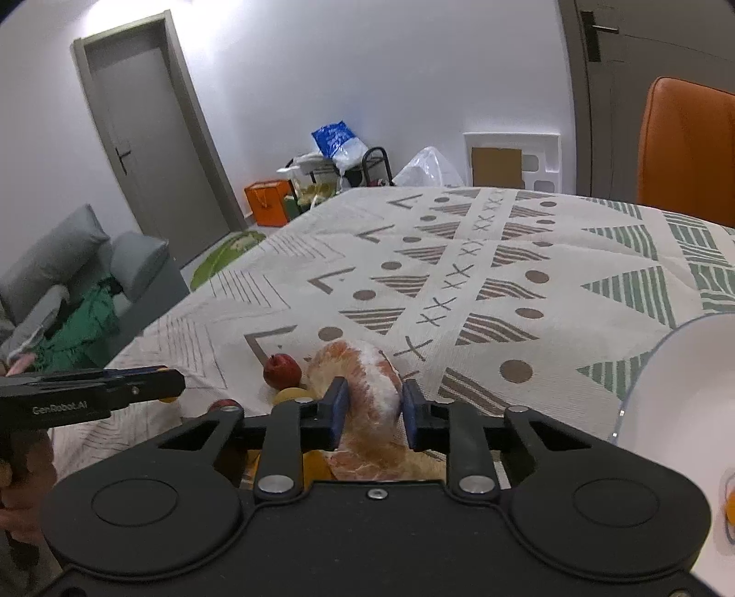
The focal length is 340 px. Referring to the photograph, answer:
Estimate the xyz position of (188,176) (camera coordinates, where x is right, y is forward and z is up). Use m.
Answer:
(-1.461, 2.228, 0.987)

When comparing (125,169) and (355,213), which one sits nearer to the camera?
(355,213)

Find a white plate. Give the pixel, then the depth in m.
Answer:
[666, 391], 0.113 m

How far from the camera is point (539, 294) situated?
0.22 m

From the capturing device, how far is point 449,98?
4.503 feet

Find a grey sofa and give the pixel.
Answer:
[69, 276]

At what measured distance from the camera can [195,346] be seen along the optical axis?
0.27 meters

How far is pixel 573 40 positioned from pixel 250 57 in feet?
6.22

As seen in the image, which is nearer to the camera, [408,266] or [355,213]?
[408,266]

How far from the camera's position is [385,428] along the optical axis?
0.12 metres

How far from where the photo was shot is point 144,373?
0.559ft

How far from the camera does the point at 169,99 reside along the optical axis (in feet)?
6.21

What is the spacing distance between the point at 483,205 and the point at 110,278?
6.343 ft

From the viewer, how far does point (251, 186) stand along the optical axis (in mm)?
2453

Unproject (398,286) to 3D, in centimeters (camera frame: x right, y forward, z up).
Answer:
(1.7, 27.0, 1.4)

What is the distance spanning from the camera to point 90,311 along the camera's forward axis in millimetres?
1169

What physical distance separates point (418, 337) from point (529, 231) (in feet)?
0.53

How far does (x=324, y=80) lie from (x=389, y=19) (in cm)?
54.7

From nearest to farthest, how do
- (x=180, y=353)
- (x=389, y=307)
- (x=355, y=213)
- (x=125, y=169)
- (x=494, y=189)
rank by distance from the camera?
(x=389, y=307)
(x=180, y=353)
(x=494, y=189)
(x=355, y=213)
(x=125, y=169)
